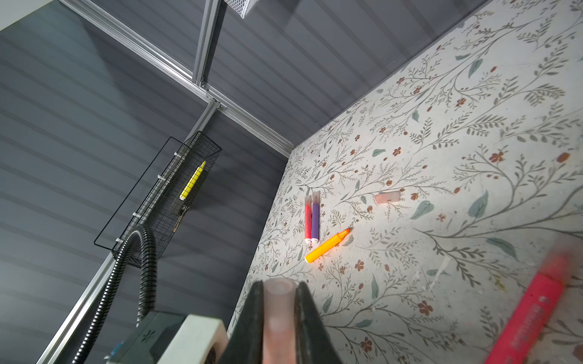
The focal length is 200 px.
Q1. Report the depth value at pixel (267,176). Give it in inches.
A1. Somewhere near 34.3 in.

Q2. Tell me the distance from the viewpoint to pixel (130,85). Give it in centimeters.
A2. Maybe 70.6 cm.

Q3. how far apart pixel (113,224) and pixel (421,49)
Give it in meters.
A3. 0.914 m or so.

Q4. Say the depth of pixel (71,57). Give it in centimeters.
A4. The depth is 64.5 cm.

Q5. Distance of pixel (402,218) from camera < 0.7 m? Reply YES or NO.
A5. YES.

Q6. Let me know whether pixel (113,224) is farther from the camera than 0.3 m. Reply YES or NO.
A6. YES.

